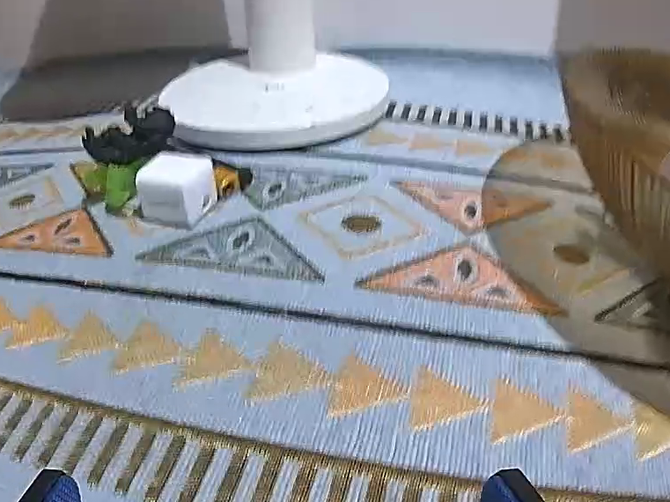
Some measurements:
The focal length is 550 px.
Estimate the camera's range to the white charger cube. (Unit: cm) 24.0 cm.
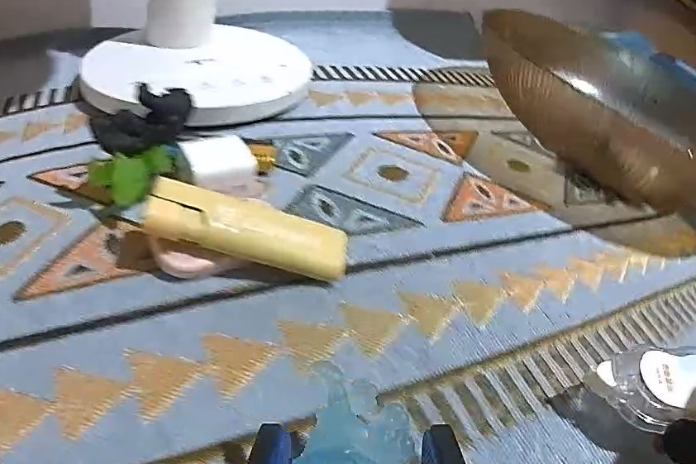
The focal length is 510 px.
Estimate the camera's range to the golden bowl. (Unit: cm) 24.7 cm.
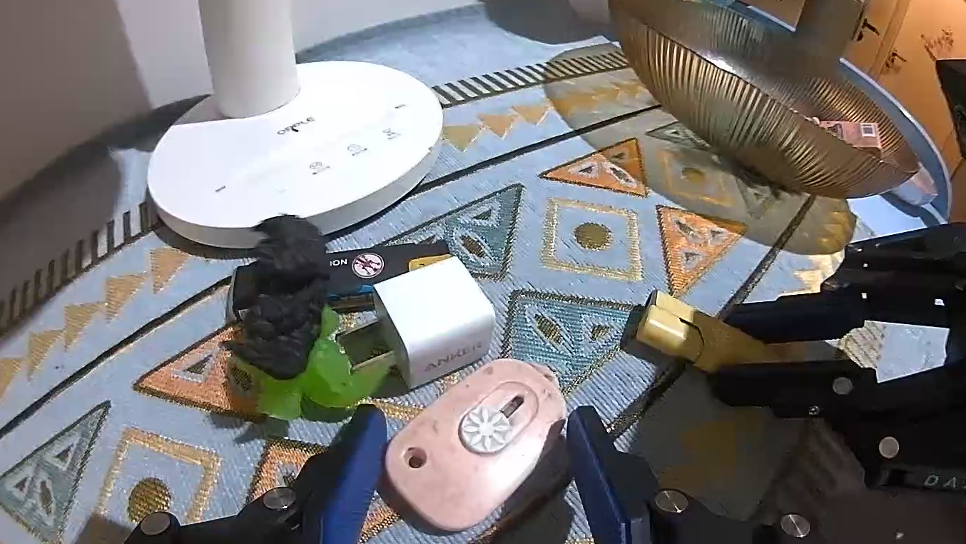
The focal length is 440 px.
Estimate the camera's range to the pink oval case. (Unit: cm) 11.1 cm.
